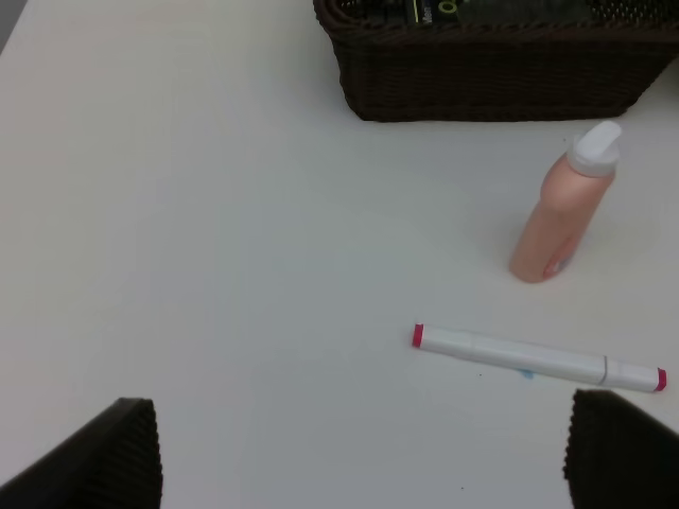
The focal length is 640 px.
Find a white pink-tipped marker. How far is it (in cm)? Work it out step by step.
Position in the image: (536, 357)
Edges: (536, 374), (542, 345)
Apparent span = sqrt((542 - 536)^2 + (374 - 345)^2) = 30 px
Actual span ≈ 1.8 cm
Distance from the camera = focal length * actual span / apparent span = 640 * 1.8 / 30 = 38.4 cm
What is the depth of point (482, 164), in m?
0.51
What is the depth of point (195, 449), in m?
0.37
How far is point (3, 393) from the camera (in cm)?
38.4
